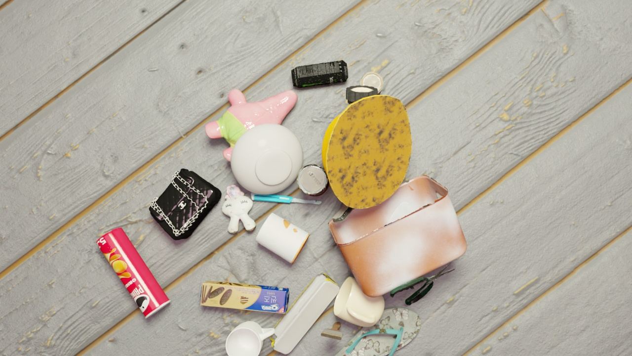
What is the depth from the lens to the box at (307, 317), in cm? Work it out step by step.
Edge pixels: (331, 279), (274, 349)
True size across the view ≈ 21.9 cm
Size in pixels = √((331 − 274)² + (349 − 279)²) = 90 px
Focal length ≈ 450 px
Depth = focal length × true size ÷ size in pixels = 450 × 21.9 ÷ 90 = 109.5 cm
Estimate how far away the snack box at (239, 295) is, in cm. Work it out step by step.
Edge pixels: (200, 293), (288, 301)
True size across the view ≈ 21.4 cm
Size in pixels = √((288 − 200)² + (301 − 293)²) = 88 px
Depth = focal length × true size ÷ size in pixels = 450 × 21.4 ÷ 88 = 109.4 cm
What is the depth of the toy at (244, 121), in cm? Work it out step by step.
Edge pixels: (222, 152), (297, 98)
True size across the view ≈ 22.4 cm
Size in pixels = √((297 − 222)² + (152 − 98)²) = 92 px
Depth = focal length × true size ÷ size in pixels = 450 × 22.4 ÷ 92 = 109.6 cm
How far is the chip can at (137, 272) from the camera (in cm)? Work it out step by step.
Edge pixels: (107, 233), (158, 310)
True size across the view ≈ 22.6 cm
Size in pixels = √((158 − 107)² + (310 − 233)²) = 92 px
Depth = focal length × true size ÷ size in pixels = 450 × 22.6 ÷ 92 = 110.5 cm
